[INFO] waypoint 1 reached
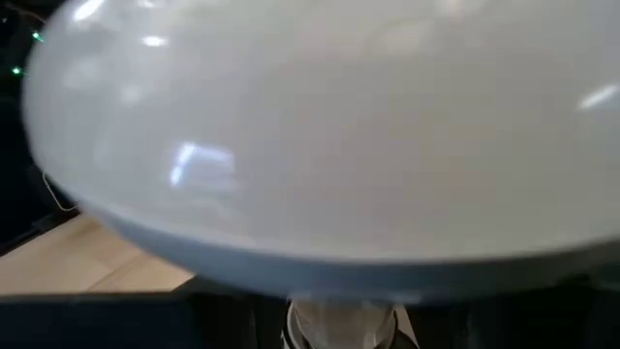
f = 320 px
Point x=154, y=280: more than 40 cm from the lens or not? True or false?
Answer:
False
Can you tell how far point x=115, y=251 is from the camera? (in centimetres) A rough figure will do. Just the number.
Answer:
25
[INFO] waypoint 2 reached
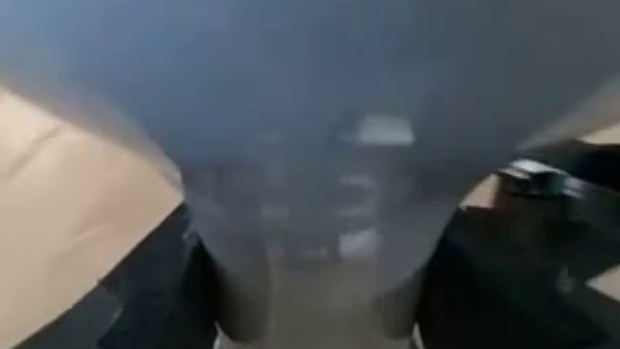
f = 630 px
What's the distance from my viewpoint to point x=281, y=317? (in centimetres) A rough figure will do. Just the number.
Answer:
8
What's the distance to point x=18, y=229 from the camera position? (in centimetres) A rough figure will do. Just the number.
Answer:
20
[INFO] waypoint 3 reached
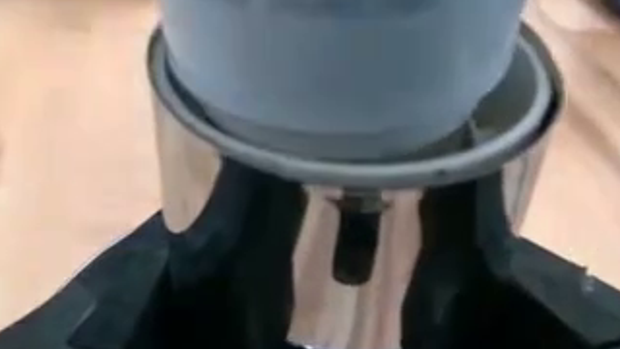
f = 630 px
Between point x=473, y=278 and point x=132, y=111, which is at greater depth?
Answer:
point x=132, y=111
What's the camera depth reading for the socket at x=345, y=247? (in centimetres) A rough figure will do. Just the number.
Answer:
6
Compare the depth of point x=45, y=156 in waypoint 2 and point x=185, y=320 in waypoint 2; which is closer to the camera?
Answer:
point x=185, y=320 in waypoint 2
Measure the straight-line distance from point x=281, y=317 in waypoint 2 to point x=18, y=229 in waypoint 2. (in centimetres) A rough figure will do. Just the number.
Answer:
15
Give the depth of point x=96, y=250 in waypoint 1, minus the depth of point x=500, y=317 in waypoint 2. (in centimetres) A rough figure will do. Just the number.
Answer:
18
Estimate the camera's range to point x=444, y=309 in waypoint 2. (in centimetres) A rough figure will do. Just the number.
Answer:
9
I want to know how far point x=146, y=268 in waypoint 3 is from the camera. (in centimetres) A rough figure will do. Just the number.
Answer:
8
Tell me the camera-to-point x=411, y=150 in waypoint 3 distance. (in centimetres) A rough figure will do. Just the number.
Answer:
6
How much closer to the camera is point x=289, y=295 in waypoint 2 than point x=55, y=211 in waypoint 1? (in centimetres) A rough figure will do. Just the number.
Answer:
20
